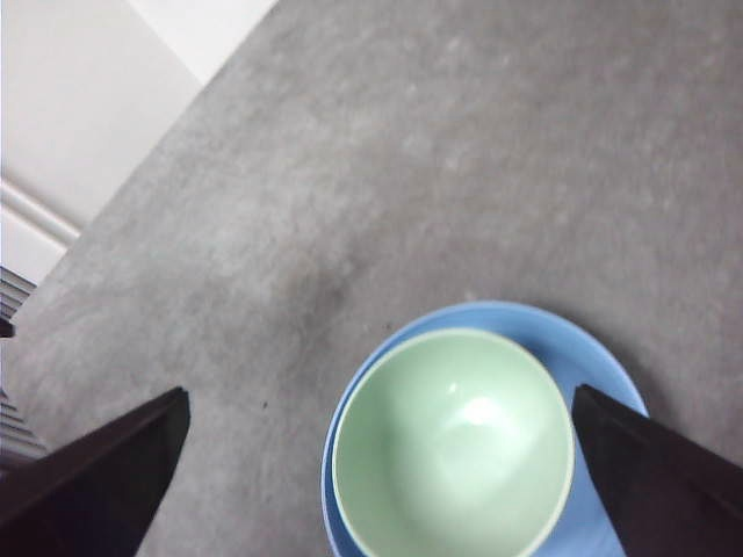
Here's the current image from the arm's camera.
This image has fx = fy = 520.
1. If only the right half of the picture were kept, would the part of the blue plate at [574, 356] be cropped out?
no
2. Of the left or right border of the picture, which does the blue plate at [574, 356] sit nearer to?
right
